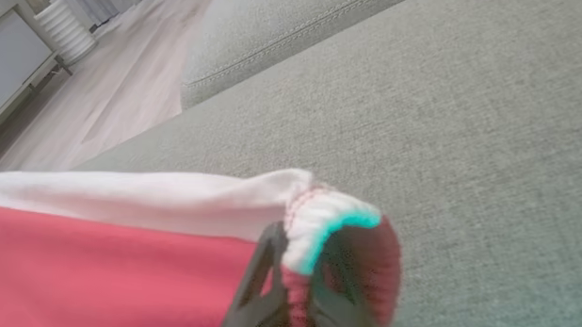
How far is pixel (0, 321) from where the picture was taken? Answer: Maybe 184mm.
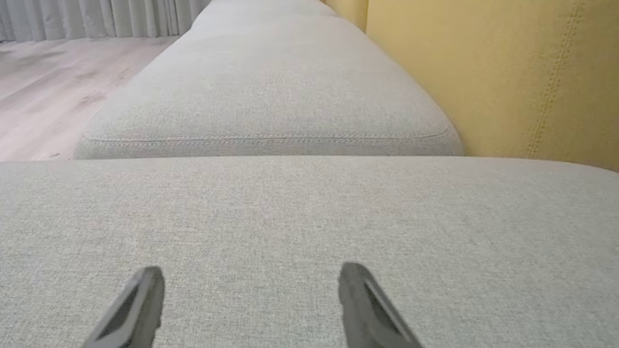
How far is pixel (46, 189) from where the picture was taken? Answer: Maybe 331mm.
